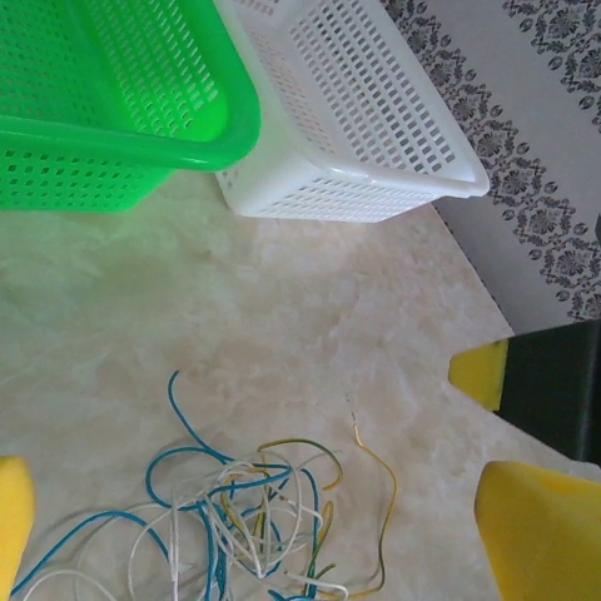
Input: What's the distance from my viewpoint to the green plastic basket at column 65, row 105?
Output: 32.5 cm.
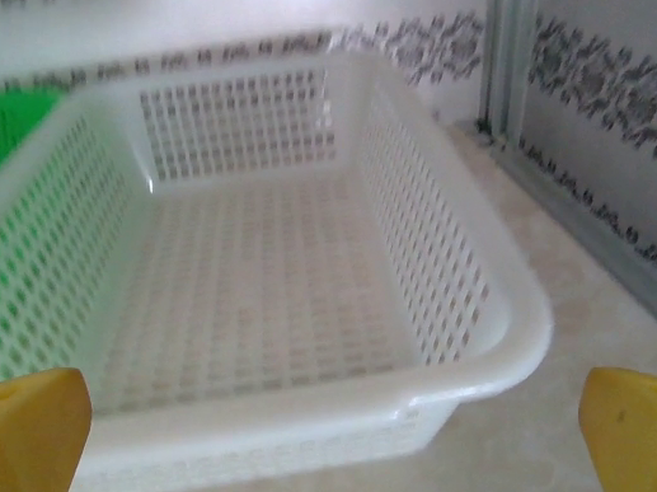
Input: What's the distance from my viewpoint to the white basket at column 278, row 279?
Output: 34.6 cm.
